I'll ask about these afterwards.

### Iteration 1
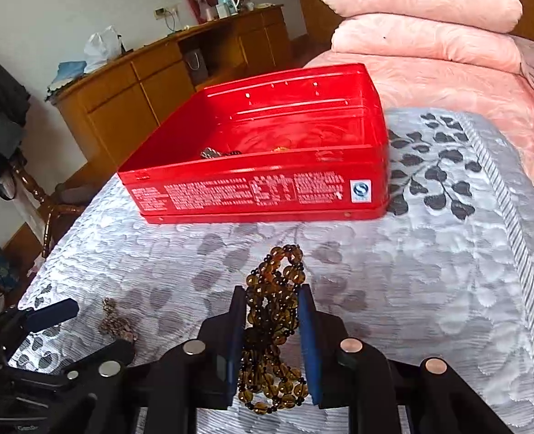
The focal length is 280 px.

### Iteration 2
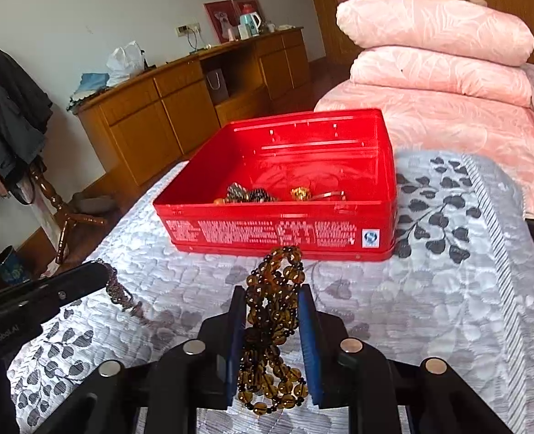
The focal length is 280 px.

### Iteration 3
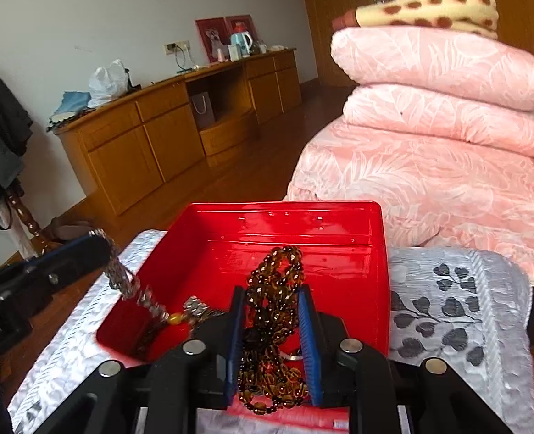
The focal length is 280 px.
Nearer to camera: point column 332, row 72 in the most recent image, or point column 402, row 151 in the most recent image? Point column 402, row 151 in the most recent image
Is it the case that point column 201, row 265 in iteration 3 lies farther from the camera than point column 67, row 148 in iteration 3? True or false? False
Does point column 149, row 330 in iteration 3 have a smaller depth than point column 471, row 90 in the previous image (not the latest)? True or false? True
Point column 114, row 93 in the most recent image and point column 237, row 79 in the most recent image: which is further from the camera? Point column 237, row 79 in the most recent image
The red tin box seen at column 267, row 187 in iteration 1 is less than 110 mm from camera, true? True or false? False
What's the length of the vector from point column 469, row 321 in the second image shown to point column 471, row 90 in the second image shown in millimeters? Approx. 796 mm
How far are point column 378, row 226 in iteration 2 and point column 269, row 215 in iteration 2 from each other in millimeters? Approx. 93 mm
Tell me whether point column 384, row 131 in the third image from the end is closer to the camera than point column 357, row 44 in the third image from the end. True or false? True
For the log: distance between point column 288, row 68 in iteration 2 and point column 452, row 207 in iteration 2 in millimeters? Approx. 2576 mm
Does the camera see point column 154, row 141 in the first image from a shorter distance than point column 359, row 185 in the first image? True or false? False
